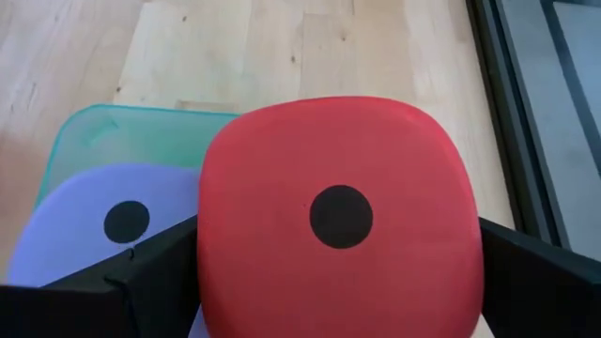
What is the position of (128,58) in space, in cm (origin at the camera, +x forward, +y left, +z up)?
(23.3, 13.6, 8.7)

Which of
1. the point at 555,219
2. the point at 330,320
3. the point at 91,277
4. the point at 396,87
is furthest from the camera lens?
the point at 396,87

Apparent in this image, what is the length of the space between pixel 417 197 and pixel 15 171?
0.245 meters

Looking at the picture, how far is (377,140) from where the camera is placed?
0.087 m

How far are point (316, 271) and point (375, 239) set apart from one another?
0.018m

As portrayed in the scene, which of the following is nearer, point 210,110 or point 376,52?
point 210,110

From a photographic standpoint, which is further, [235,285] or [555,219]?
[555,219]

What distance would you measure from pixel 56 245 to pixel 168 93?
5.87 inches

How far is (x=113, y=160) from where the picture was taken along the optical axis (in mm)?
201

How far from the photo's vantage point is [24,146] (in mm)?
202

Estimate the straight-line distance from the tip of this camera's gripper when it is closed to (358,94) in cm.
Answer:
16.0

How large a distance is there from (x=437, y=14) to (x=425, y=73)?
73 mm

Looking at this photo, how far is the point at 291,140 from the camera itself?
88mm

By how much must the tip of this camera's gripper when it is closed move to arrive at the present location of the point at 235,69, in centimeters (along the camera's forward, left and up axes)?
(13.0, 6.5, 9.9)

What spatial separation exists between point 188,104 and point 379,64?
158 mm

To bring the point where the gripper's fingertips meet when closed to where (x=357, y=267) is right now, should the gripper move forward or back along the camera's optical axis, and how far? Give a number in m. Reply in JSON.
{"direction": "back", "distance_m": 0.025}

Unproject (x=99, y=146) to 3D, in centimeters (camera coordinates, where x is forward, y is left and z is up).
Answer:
(20.4, 13.8, 1.7)

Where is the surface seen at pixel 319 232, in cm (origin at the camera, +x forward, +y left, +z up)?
(8.5, -0.4, -1.7)

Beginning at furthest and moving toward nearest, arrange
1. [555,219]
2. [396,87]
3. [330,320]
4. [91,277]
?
[396,87] → [555,219] → [330,320] → [91,277]

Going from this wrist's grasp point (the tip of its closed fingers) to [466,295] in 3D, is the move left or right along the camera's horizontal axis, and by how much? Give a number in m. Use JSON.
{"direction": "right", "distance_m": 0.034}

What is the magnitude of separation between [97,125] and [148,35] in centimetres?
8.6

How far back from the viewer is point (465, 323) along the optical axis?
0.081 meters

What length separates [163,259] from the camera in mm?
72

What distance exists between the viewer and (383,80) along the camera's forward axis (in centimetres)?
25.1

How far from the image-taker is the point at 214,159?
0.088 metres

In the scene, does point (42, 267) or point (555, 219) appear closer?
point (42, 267)

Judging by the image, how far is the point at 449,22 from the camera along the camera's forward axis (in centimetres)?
28.2
